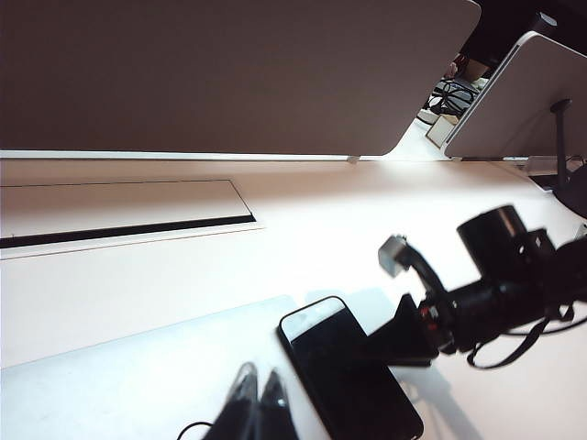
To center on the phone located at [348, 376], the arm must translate right.
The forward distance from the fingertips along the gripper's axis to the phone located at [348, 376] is 24 cm.
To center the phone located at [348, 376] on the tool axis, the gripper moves 6 cm right and 27 cm down.
